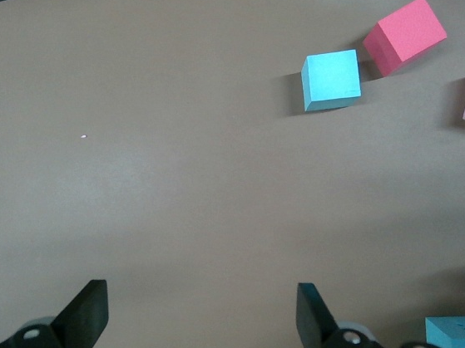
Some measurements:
The side offset from the fingertips to the small matte light-blue cube near <330, 74> works out to 145 millimeters to the right.
The up/down offset of the small matte light-blue cube near <330, 74> from the tool axis, in the tool frame, is 170 millimeters up.
Relative to my fingers, the pink block near <409, 31> is on my right.
The lateral move that lines the hand up with the light blue block near <459, 335> is 300 millimeters to the right.
The along-axis distance from the fingertips to the small matte light-blue cube near <330, 74> works out to 255 millimeters.
